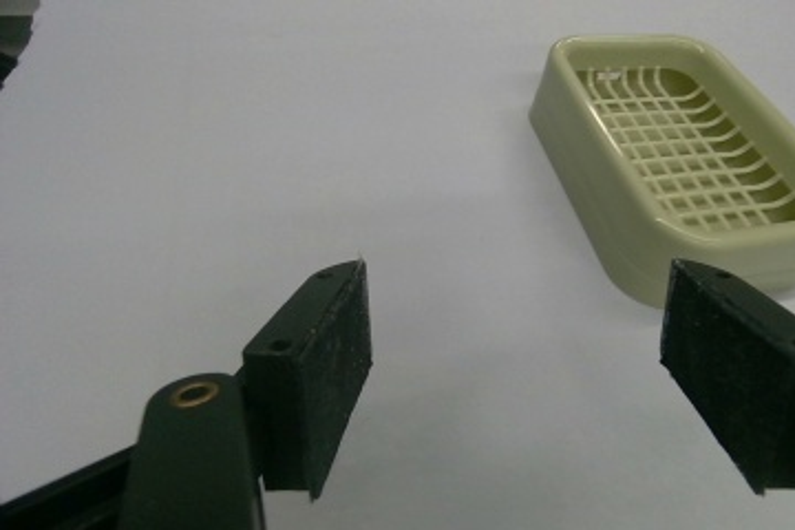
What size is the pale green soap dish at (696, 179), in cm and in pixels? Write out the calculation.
Real size ≈ 12.8 cm
Opposite edges: (552, 48), (783, 285)
Size in the image = sqrt((783 - 552)^2 + (285 - 48)^2) = 331 px
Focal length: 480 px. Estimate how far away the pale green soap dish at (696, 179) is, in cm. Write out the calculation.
Distance = focal length * real size / size in the image = 480 * 12.8 / 331 = 18.6 cm
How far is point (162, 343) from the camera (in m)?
0.138
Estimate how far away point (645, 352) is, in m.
0.156
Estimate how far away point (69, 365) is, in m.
0.131
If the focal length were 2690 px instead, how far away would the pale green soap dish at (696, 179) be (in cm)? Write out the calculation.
Distance = focal length * real size / size in the image = 2690 * 12.8 / 331 = 104.0 cm
